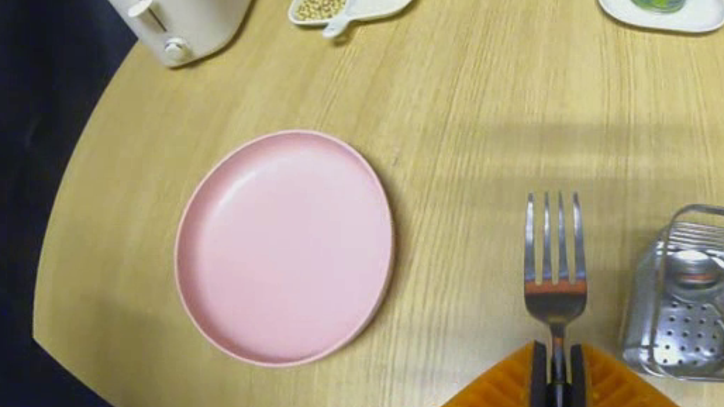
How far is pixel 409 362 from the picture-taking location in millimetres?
297

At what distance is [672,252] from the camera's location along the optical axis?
9.43 inches

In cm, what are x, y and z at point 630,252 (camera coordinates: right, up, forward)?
(17.5, -4.1, 26.8)

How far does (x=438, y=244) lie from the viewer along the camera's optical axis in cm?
32.6

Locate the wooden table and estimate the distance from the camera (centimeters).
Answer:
(520, 76), 36.2 centimeters

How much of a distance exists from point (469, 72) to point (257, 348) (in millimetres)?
315

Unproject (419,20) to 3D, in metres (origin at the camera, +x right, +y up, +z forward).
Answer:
(0.046, 0.211, 0.435)

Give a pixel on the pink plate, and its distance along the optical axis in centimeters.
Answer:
[285, 247], 36.9 centimeters

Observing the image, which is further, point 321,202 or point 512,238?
point 321,202

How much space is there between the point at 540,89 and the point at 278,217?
0.817 feet

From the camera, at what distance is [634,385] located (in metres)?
0.099

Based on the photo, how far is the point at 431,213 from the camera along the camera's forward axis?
338 mm

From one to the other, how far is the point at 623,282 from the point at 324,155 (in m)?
0.254

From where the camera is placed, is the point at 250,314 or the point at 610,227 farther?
the point at 250,314

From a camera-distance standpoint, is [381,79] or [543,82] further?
[381,79]

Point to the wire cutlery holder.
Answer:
[713, 295]

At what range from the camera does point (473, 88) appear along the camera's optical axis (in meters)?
0.374

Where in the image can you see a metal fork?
(555, 259)

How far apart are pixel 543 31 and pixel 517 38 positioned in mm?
26

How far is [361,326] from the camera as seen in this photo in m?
0.303

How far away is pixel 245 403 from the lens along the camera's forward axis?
32.9 cm
